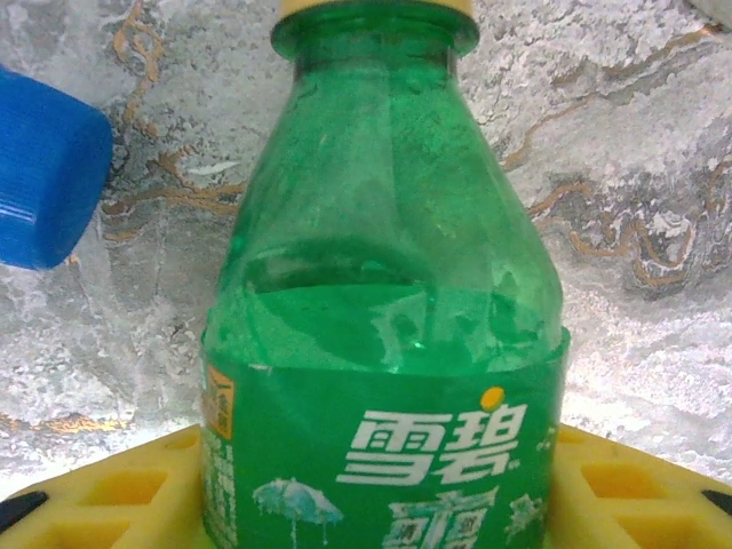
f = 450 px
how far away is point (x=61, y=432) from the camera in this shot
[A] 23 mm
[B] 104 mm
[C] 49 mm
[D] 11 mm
B
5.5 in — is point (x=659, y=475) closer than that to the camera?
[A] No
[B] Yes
B
